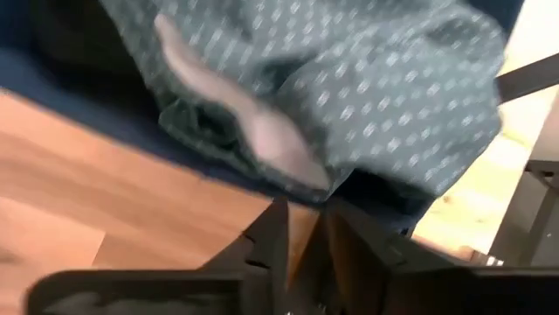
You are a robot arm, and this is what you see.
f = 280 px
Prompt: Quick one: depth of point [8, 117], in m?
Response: 0.251 m.

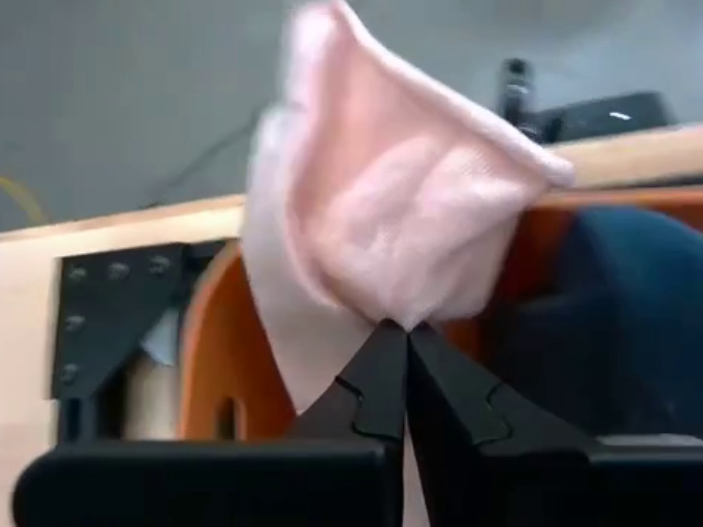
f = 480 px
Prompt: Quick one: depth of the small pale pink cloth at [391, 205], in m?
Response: 0.107 m.

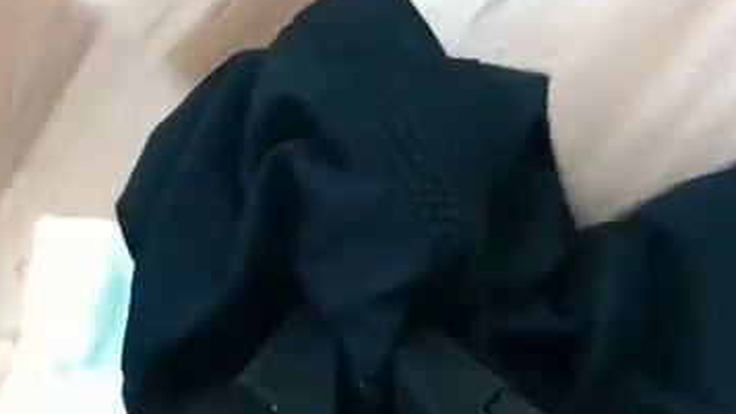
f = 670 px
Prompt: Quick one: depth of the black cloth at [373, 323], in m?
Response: 0.091 m.

